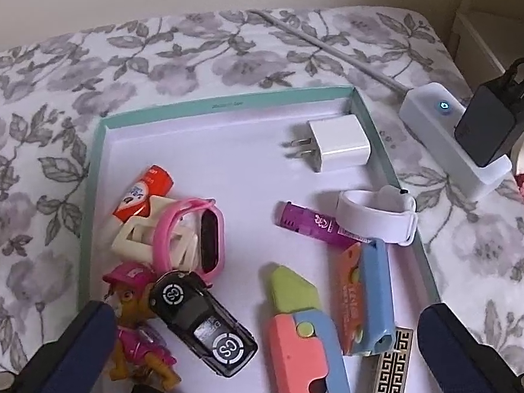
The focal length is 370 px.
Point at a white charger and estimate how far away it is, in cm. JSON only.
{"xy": [340, 143], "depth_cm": 27.7}
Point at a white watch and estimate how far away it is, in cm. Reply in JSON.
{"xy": [379, 215], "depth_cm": 22.3}
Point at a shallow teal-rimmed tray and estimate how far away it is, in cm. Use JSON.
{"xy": [221, 104], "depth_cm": 30.9}
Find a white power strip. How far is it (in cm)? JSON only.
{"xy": [453, 147], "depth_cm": 27.9}
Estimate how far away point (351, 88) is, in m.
0.312
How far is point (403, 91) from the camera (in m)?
0.343
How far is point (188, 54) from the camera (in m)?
0.389
